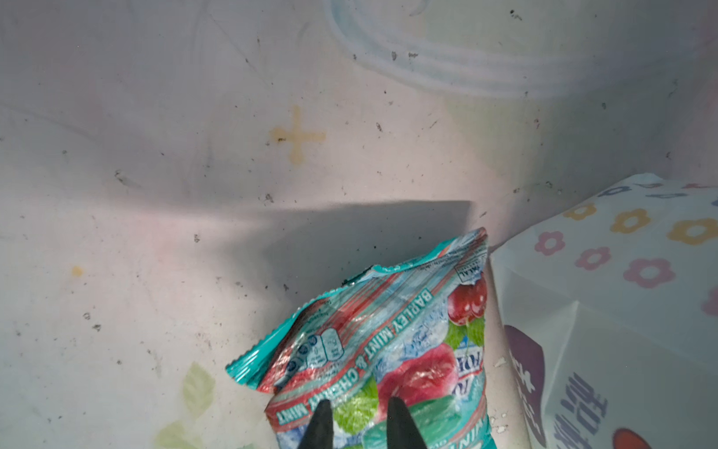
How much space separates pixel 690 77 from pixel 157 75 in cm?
27.8

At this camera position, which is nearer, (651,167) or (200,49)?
(200,49)

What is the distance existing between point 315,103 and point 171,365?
0.142 m

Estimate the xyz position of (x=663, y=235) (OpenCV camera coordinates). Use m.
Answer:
(0.123, 0.004, 0.120)

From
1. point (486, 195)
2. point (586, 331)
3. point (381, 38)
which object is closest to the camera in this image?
point (586, 331)

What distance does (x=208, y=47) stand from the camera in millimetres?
125

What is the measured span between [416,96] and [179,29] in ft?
0.338

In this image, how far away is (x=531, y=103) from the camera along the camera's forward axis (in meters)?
0.159

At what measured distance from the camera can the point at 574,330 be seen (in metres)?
0.120

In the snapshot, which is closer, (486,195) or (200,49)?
(200,49)

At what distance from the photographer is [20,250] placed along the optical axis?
12.6cm

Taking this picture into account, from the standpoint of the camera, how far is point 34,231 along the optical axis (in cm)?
12.6

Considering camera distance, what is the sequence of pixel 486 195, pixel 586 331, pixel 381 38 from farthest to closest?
pixel 486 195 → pixel 381 38 → pixel 586 331

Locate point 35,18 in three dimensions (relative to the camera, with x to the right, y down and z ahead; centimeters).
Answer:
(-11.8, -7.0, 11.2)

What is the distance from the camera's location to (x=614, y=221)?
0.141 meters

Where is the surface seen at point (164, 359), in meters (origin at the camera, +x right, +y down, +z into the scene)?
(-0.100, 0.065, 0.148)

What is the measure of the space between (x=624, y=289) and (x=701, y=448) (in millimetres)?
48

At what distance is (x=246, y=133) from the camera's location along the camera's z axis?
0.134 metres

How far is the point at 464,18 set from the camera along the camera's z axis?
0.468ft

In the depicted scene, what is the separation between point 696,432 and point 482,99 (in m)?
0.139

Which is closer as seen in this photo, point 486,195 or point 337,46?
point 337,46

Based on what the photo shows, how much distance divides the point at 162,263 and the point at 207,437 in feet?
0.326

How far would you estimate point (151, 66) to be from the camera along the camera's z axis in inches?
4.81
